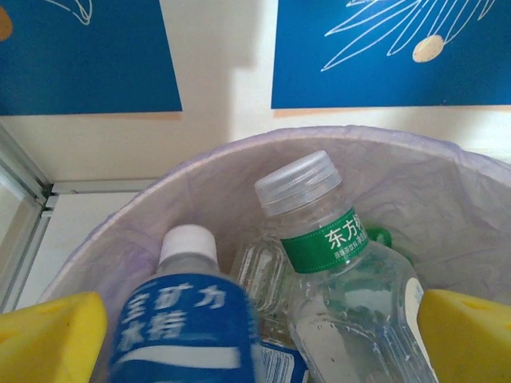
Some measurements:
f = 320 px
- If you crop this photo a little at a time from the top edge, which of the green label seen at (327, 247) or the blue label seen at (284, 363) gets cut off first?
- The green label
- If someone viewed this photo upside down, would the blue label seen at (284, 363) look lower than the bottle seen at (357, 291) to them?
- No
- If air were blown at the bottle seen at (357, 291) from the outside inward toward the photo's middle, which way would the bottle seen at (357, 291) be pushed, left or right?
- Left
